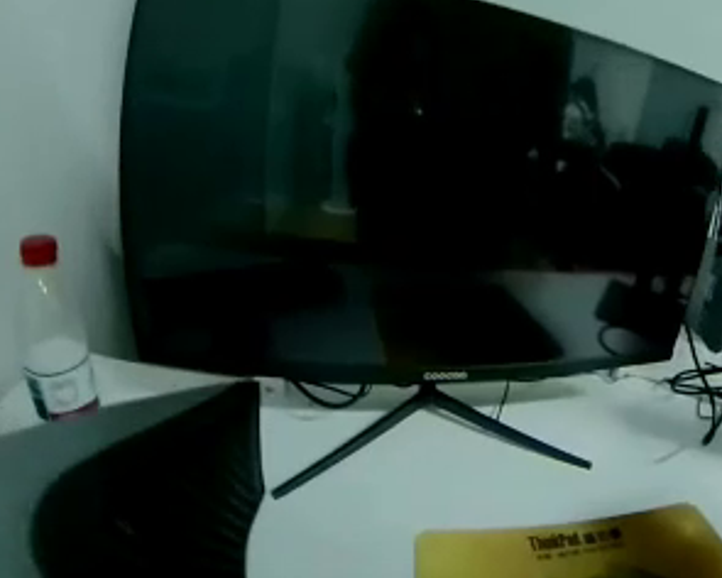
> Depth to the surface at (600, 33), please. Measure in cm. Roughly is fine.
47
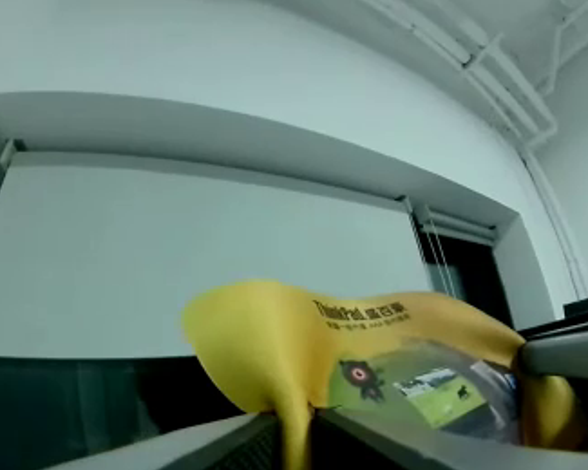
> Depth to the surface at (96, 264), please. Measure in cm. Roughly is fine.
47
